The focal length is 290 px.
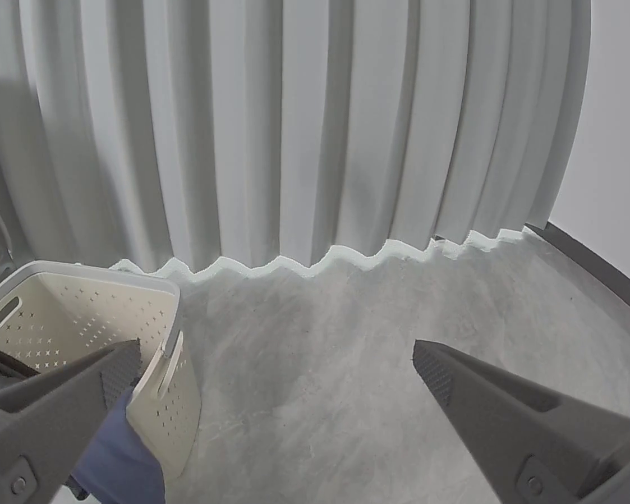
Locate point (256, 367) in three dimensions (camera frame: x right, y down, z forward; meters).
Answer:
(-0.141, 0.295, 0.721)

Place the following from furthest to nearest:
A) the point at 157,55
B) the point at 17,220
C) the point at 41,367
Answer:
the point at 17,220 > the point at 157,55 > the point at 41,367

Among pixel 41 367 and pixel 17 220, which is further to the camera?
pixel 17 220

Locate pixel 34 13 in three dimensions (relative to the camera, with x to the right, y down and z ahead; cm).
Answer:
(-72.2, -59.6, 37.4)

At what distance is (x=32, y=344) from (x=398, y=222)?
1.165m

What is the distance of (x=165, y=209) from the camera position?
0.877 m

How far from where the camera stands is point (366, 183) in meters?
0.960

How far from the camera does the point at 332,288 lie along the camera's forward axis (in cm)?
99.1

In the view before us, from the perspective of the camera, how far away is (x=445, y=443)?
0.581 metres

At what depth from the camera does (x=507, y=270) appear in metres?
1.109

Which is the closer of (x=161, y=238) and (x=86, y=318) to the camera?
(x=86, y=318)

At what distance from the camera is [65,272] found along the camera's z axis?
1.488 feet

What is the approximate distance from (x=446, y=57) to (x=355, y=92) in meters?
0.321

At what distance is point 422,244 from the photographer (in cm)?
113.9

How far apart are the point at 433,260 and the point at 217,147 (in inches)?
35.53

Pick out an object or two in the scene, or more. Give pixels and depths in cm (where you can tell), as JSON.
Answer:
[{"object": "basket", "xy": [67, 315], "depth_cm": 50.7}, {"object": "dark baseboard", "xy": [627, 282]}]

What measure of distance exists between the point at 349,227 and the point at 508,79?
0.807 metres

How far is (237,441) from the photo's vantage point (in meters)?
0.559
